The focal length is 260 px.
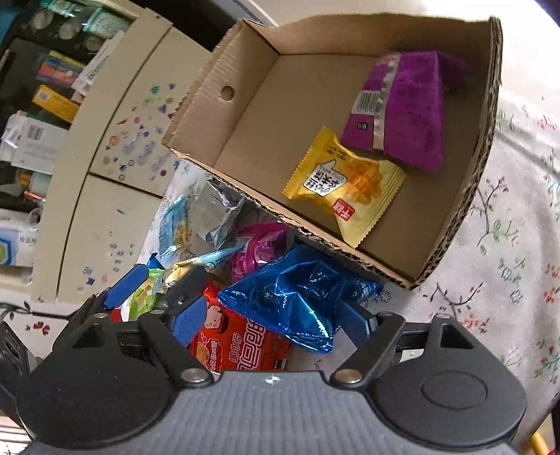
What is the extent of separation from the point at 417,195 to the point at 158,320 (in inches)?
6.54

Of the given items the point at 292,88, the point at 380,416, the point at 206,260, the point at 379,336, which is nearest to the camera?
the point at 380,416

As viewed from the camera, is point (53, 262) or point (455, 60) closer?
point (455, 60)

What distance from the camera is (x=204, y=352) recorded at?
0.210 m

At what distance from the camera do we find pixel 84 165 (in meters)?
0.284

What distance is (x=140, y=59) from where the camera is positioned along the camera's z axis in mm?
252

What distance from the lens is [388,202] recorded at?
0.163 meters

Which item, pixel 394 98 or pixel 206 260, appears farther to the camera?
pixel 206 260

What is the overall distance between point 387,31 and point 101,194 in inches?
16.19

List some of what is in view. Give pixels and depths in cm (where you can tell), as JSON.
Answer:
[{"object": "yellow waffle packet", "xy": [347, 186], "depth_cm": 17.0}, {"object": "purple bag", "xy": [403, 105], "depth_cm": 14.0}, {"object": "cardboard box", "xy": [217, 116], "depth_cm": 26.2}, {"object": "crinkly blue foil packet", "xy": [298, 298]}, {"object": "red snack bag", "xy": [242, 347], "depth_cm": 19.7}]

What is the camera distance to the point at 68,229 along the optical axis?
30.9 centimetres

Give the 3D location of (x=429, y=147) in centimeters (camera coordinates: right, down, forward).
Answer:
(9.4, -5.7, 13.2)

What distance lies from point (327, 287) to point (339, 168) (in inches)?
3.41

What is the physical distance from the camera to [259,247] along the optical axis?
0.203m

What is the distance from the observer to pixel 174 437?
0.116 ft

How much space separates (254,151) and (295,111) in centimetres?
6.0

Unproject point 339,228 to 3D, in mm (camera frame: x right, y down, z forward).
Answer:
(46, -9, 185)

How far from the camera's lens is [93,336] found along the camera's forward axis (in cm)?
6.8
